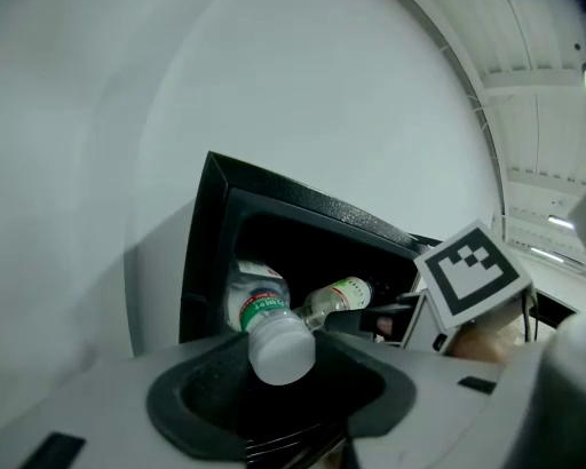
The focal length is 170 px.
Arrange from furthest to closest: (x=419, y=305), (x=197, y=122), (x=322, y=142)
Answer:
(x=322, y=142)
(x=197, y=122)
(x=419, y=305)

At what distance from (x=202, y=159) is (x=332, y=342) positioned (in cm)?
47.2

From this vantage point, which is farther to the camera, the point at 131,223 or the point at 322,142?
the point at 322,142

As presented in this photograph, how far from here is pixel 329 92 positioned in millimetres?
496

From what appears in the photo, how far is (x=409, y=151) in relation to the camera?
720 millimetres

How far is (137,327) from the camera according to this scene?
1.209ft

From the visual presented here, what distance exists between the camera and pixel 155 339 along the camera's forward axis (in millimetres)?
406

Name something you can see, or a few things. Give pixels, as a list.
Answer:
- green-label bottle (266, 323)

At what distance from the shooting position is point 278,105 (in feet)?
1.45

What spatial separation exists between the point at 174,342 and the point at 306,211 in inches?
24.83

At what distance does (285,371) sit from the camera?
0.278 feet

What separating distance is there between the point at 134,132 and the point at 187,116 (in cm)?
13.8

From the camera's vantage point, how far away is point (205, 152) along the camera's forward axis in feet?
1.28

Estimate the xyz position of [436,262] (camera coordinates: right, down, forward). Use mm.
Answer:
(109, 19, 110)

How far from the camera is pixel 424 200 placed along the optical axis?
2.780 feet

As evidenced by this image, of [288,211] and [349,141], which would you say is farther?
[349,141]

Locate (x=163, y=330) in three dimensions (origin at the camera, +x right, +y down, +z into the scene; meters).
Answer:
(-0.415, 0.304, 0.417)

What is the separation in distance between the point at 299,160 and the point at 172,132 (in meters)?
0.35
